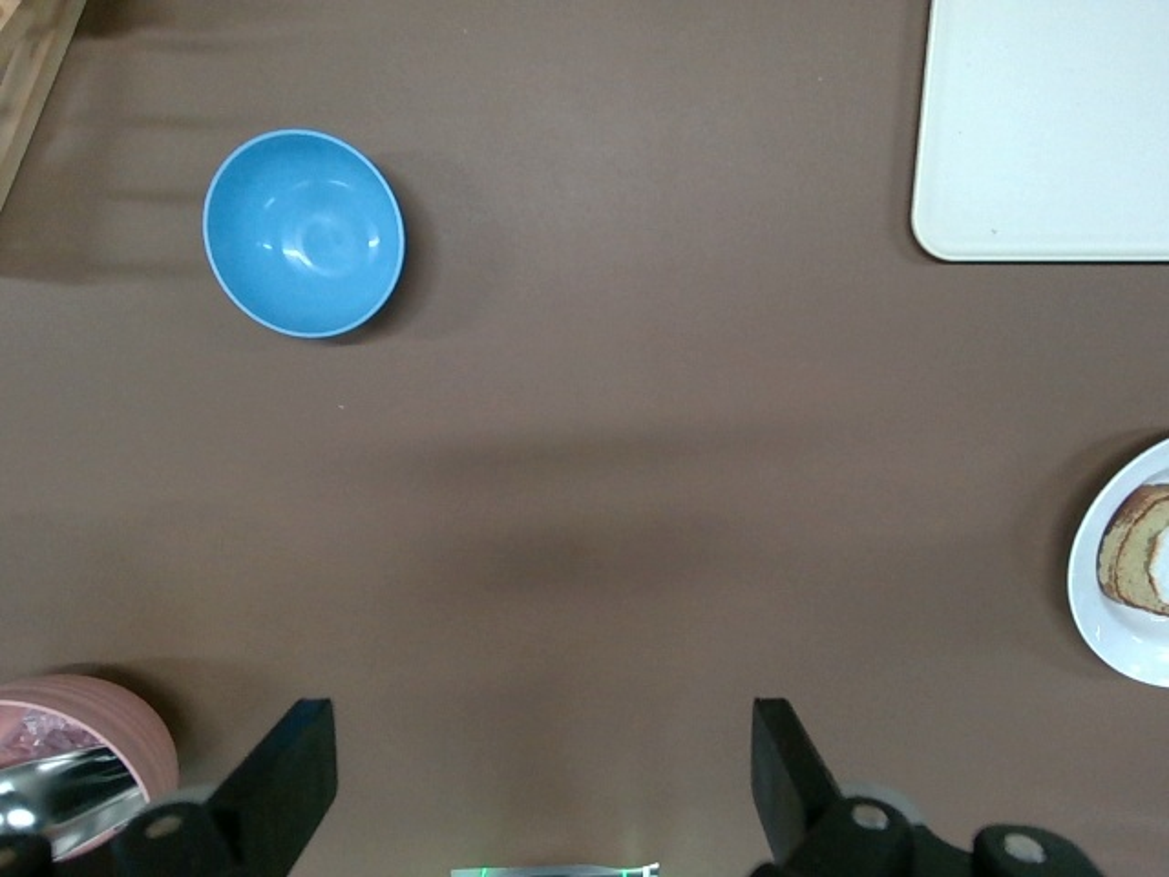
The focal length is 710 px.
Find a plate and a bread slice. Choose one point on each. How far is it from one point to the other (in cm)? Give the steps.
Plate: at (1129, 638), depth ≈ 57.9 cm
Bread slice: at (1129, 565), depth ≈ 54.6 cm
Difference in the image plane ≈ 7.1 cm
Depth difference = 57.9 - 54.6 = 3.3 cm
Distance = √(difference in the image plane² + depth difference²) = √(7.1² + 3.3²) = 7.8 cm
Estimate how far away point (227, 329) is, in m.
0.537
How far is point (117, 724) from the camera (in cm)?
52.7
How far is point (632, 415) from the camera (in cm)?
55.2
